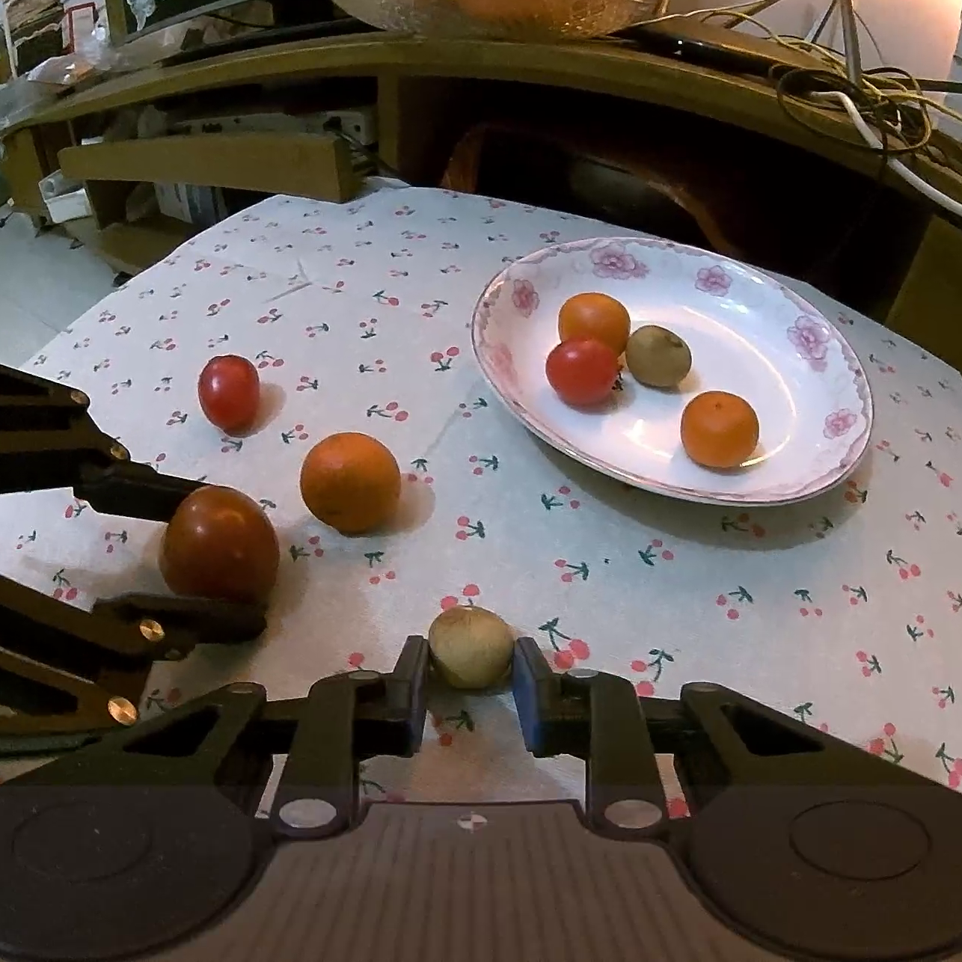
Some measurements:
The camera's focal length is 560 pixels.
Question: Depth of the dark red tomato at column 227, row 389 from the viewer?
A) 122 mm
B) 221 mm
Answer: B) 221 mm

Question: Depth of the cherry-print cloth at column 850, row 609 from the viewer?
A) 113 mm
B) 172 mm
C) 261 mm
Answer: B) 172 mm

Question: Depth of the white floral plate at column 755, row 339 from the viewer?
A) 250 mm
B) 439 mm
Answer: A) 250 mm

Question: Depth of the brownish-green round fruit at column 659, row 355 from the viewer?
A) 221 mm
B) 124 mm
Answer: A) 221 mm

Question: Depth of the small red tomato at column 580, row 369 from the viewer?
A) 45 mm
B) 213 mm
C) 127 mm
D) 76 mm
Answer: B) 213 mm

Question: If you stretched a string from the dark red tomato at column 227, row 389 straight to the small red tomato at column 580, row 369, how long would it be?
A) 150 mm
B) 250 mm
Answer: A) 150 mm

